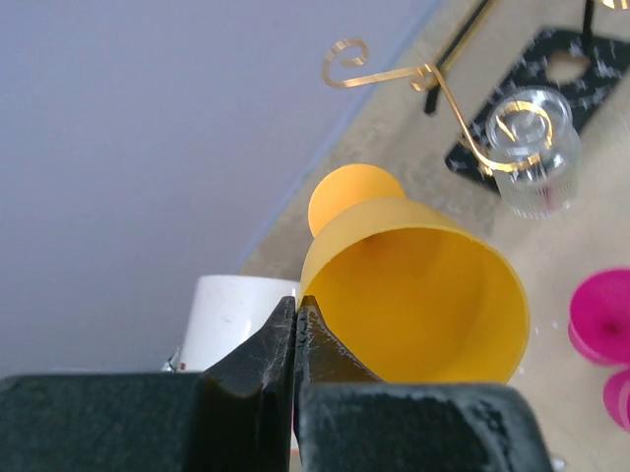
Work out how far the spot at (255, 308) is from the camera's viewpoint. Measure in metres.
About 0.407 metres
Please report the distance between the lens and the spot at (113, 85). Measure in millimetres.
About 472 millimetres
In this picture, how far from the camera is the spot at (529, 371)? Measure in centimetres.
About 47.9 centimetres
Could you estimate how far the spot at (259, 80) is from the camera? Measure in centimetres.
About 59.4 centimetres
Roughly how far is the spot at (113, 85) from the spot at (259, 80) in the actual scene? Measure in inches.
About 8.3 inches
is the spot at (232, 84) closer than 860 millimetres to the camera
Yes
